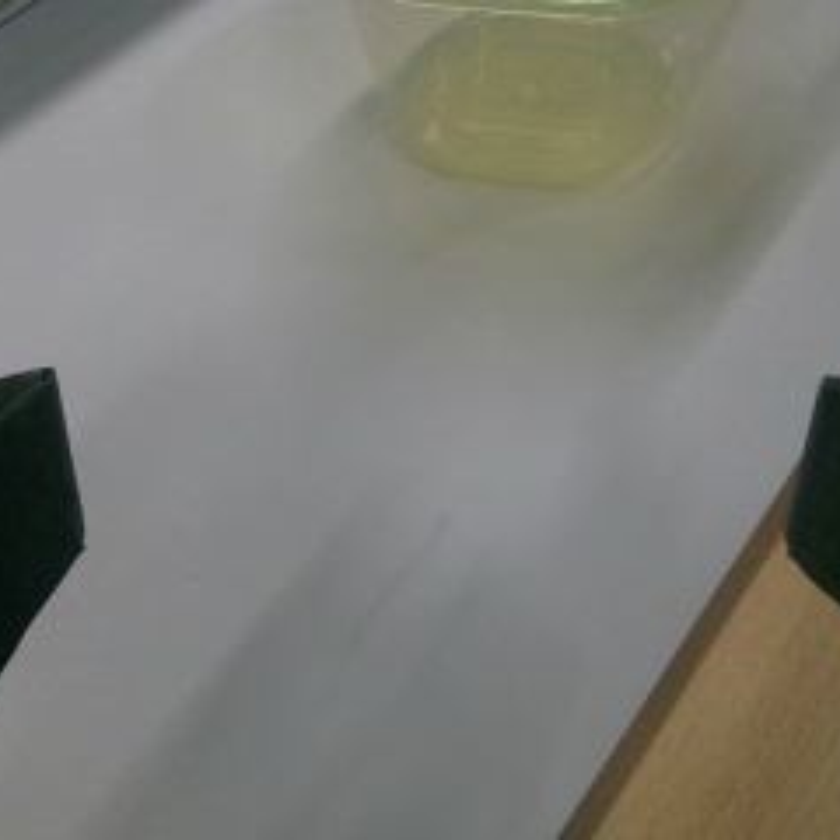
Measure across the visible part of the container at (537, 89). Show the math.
Real size ≈ 8.0 cm
Edge pixels: (379, 92), (691, 92)
Size in the image = 691 − 379 = 312 px
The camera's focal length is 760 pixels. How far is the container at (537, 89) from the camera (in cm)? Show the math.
Depth = focal length × real size / size in the image = 760 × 8.0 / 312 = 19.5 cm
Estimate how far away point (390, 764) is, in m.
0.12
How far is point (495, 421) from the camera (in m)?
0.15
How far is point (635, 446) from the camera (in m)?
0.15
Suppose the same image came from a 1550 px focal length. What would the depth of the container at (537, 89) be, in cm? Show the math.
Depth = focal length × real size / size in the image = 1550 × 8.0 / 312 = 39.7 cm
